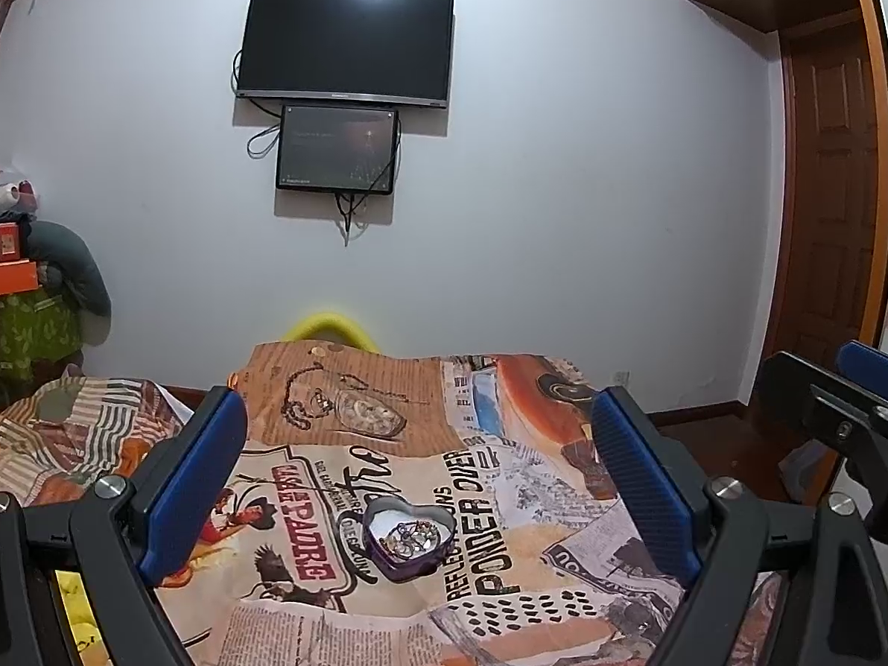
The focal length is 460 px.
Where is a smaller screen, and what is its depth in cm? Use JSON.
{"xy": [337, 148], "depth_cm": 148.4}
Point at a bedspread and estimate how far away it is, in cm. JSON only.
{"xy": [307, 628], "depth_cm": 29.9}
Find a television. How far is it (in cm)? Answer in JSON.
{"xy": [345, 43], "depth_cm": 143.7}
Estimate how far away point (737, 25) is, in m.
1.686
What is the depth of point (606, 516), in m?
0.492
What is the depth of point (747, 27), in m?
1.694
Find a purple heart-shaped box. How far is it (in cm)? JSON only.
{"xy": [407, 537], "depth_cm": 43.5}
